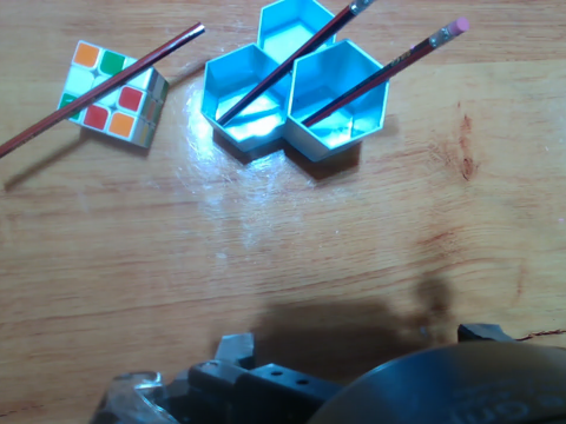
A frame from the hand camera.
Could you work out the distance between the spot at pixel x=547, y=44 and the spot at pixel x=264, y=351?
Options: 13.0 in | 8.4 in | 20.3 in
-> 13.0 in
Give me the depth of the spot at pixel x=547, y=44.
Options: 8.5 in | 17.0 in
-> 17.0 in
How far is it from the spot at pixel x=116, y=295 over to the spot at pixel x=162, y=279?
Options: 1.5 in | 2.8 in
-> 1.5 in
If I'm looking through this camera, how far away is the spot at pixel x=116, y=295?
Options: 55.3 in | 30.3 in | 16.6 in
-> 16.6 in
